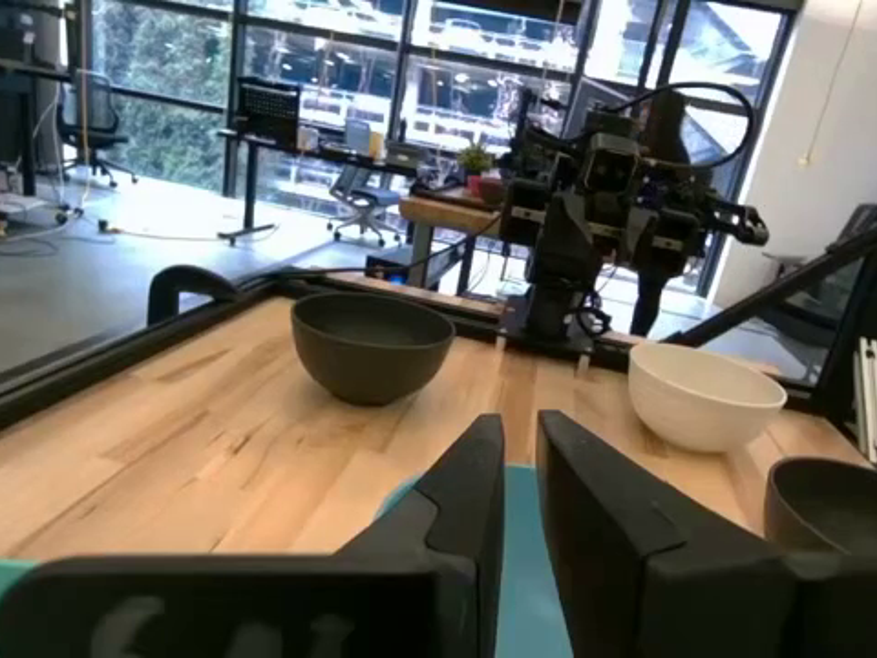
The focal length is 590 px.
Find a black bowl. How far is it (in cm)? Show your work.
Pixel: (349, 344)
Endpoints: (296, 346), (446, 354)
Size in the image = sqrt((446 - 296)**2 + (354 - 346)**2) = 150 px
True size ~ 12.9 cm
Distance from the camera = focal length * true size / size in the image = 590 * 12.9 / 150 = 50.7 cm
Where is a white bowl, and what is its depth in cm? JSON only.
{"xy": [706, 401], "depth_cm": 51.6}
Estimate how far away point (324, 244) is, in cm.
512.4
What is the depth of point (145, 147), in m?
4.989
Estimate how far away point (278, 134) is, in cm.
437.9
